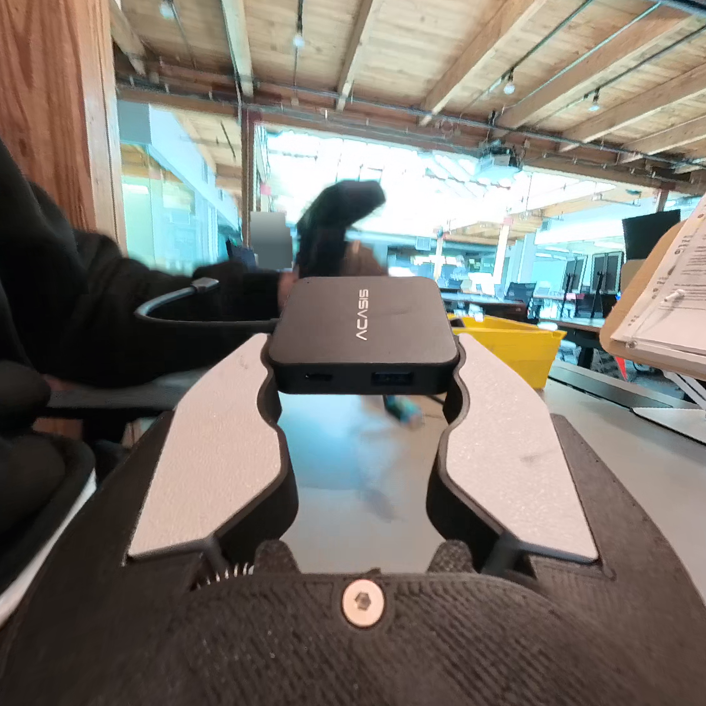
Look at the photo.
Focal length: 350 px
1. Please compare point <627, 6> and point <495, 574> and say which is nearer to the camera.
point <495, 574>
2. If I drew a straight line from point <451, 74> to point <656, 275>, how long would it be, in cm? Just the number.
496.0
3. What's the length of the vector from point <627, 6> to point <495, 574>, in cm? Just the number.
502.1
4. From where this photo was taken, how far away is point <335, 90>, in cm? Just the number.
487.1
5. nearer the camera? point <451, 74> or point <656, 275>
point <656, 275>
